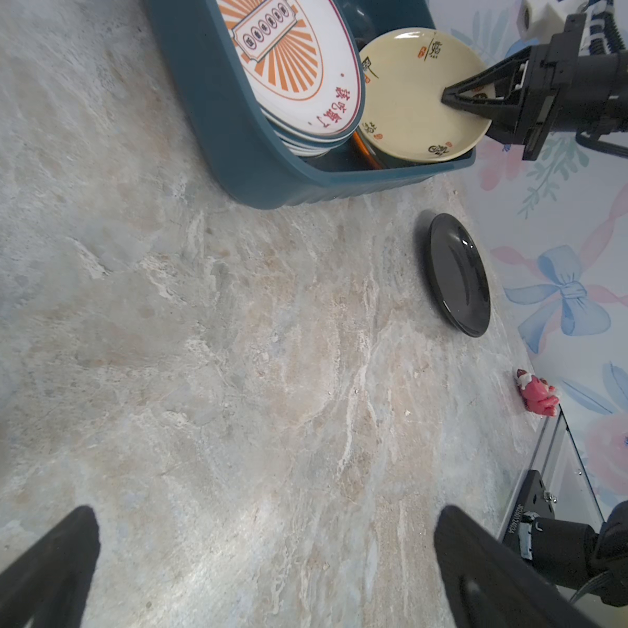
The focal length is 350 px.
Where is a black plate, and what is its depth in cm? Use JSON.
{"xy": [458, 276], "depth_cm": 44.7}
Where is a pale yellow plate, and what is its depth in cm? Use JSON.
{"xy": [408, 92], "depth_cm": 38.0}
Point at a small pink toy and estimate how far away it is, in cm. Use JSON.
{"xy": [539, 393], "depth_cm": 49.7}
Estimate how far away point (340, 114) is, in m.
0.293
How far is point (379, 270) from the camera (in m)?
0.357
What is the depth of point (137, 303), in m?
0.198
